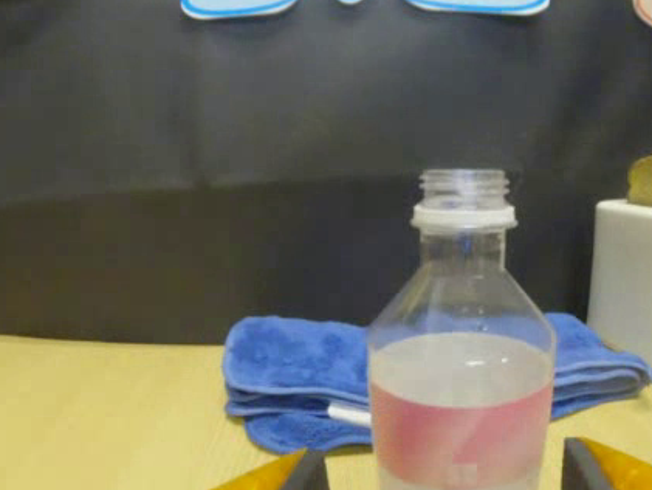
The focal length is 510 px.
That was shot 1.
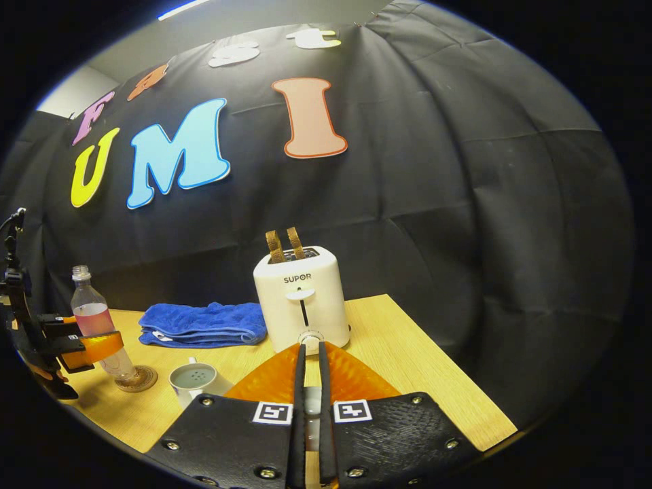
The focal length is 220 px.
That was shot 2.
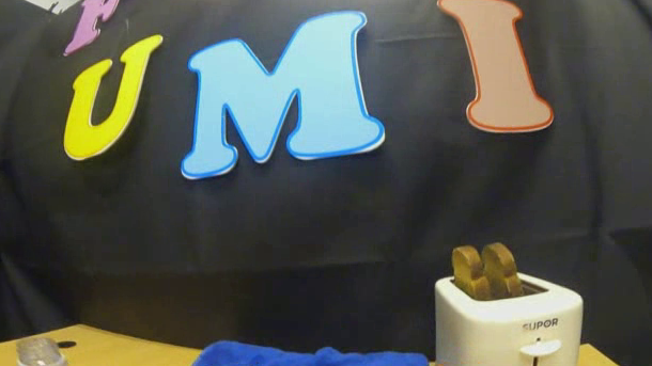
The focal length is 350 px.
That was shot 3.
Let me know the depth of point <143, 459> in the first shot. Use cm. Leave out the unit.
31.4
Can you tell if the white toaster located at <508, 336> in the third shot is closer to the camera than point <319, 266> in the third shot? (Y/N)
Y.
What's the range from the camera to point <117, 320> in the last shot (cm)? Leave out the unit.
58.5
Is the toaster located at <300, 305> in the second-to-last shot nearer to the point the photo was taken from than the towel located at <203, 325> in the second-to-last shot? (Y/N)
Y.
